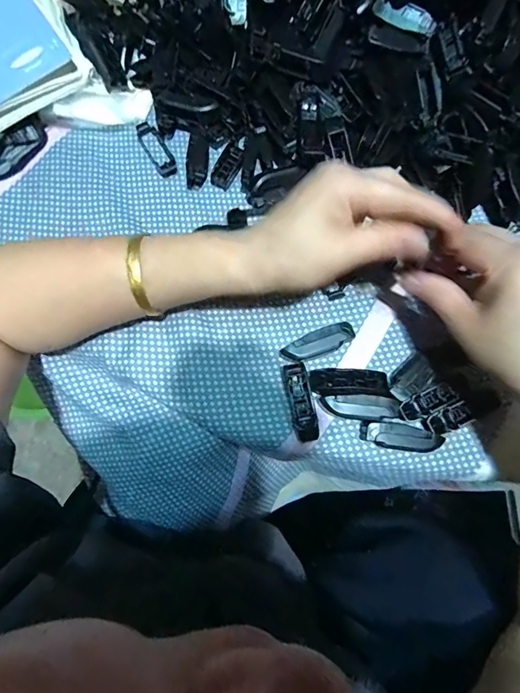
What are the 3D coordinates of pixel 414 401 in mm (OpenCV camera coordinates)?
(113, 40, 296)

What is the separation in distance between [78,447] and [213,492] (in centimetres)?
13.0

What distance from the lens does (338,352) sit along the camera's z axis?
0.31 metres

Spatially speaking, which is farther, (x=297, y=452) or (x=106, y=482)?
(x=106, y=482)

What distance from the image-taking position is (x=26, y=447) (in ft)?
3.56

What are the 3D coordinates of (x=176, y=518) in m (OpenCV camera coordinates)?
(-0.080, 0.165, 0.388)

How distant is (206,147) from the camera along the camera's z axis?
0.34m

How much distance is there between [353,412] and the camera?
0.942 feet

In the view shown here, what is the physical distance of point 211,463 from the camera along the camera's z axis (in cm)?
38.0

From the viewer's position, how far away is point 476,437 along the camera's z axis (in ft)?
0.99

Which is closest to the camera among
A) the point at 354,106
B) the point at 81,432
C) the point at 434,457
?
the point at 434,457

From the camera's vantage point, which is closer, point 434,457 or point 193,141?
point 434,457

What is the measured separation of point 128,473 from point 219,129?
1.045 ft

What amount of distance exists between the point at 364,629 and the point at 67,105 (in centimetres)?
50.8

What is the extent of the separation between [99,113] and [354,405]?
0.32 meters

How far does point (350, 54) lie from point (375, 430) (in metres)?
0.29

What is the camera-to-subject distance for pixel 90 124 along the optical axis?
353mm

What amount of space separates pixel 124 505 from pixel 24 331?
192 mm

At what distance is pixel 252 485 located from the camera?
41.4cm

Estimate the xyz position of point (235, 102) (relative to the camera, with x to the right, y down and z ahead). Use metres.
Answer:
(-0.021, -0.204, 0.340)

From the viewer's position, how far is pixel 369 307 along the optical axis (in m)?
0.32

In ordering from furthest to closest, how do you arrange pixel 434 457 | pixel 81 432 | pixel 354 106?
1. pixel 81 432
2. pixel 354 106
3. pixel 434 457

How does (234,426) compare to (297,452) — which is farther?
(234,426)
